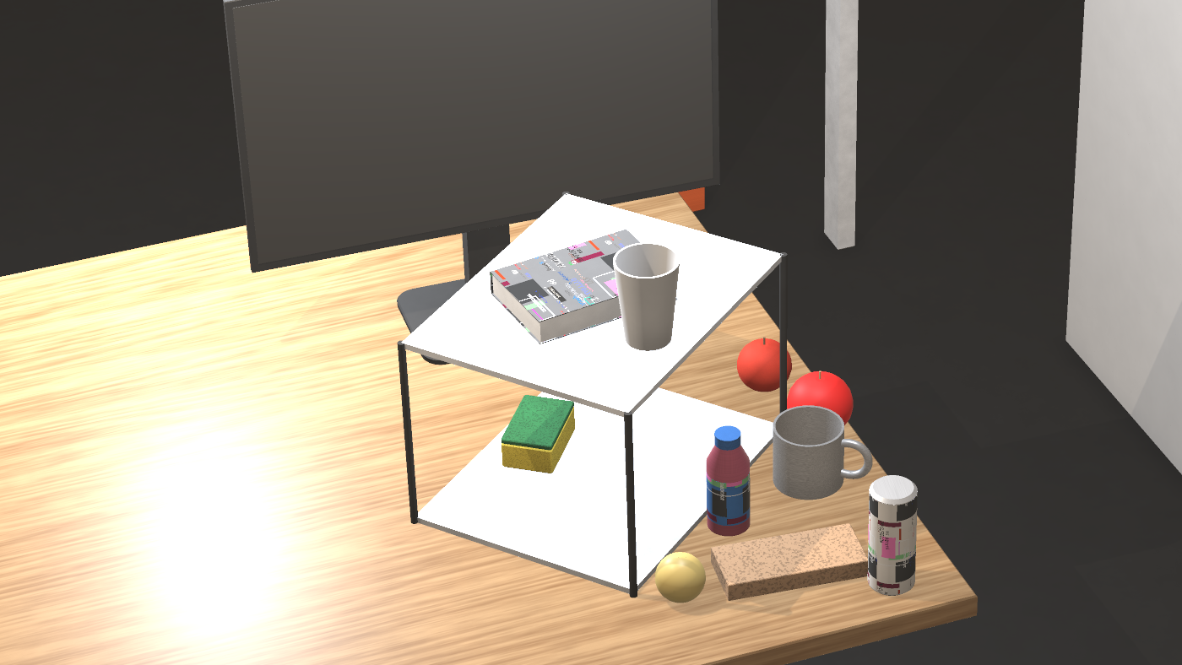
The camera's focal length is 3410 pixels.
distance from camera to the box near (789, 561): 383 cm
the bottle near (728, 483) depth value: 386 cm
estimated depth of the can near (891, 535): 375 cm
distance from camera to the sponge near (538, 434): 400 cm
